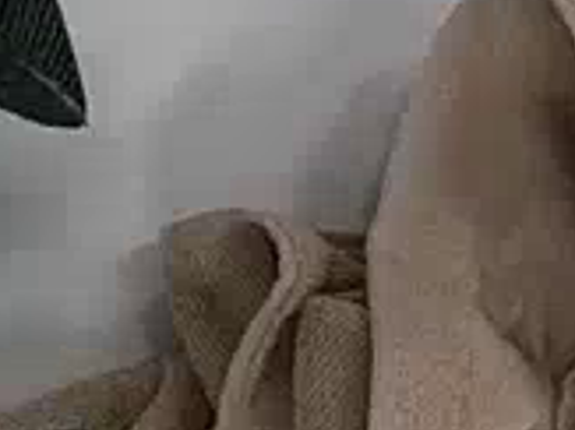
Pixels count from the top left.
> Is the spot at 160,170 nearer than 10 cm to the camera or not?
no
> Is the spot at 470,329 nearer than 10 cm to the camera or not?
no
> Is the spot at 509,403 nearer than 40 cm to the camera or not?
yes
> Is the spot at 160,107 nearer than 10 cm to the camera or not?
no
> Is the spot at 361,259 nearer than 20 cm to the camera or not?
no
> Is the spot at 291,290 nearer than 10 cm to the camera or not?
no
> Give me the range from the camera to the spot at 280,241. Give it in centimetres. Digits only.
21.1
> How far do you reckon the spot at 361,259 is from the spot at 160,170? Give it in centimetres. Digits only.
7.2
